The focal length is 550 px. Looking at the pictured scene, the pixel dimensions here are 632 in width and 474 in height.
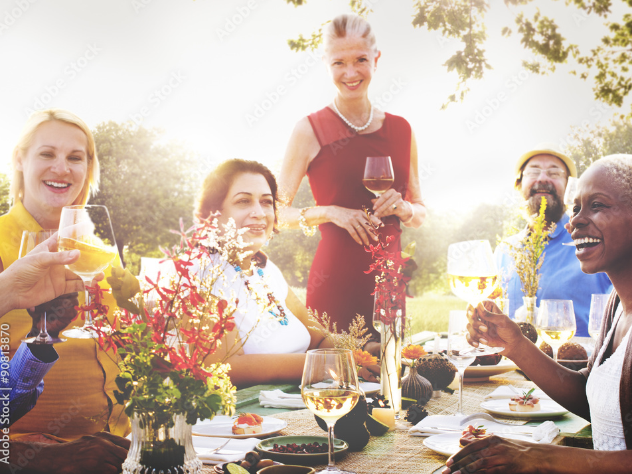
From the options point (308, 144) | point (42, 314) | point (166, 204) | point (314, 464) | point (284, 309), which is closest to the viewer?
point (314, 464)

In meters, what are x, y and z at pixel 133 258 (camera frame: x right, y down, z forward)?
(-5.20, 0.61, 15.76)

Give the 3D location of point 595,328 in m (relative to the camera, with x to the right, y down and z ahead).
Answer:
(1.08, 0.35, 2.12)

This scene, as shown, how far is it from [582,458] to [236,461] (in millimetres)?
719

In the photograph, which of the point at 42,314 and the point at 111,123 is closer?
the point at 42,314

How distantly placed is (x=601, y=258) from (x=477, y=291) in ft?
1.24

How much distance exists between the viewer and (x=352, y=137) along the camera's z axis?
128 inches

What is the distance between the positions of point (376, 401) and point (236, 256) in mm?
676

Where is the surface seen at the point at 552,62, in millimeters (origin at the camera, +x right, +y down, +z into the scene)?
(2194, -1621, 5093)

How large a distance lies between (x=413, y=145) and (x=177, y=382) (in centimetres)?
267

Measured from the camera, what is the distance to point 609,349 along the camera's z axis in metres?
1.51

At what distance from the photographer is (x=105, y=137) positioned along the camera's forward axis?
1699cm

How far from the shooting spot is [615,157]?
1.44 m

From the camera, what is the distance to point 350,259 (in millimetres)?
3184

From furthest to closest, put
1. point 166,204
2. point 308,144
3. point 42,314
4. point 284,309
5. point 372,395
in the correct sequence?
point 166,204 → point 308,144 → point 284,309 → point 372,395 → point 42,314

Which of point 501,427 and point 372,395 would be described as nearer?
point 501,427

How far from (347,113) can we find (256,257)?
1.11m

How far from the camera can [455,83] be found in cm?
435

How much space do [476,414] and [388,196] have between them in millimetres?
1425

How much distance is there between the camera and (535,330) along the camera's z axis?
7.61 ft

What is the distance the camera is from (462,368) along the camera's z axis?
5.22 feet

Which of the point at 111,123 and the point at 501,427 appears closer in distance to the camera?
the point at 501,427

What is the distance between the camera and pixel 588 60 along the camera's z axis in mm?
6158
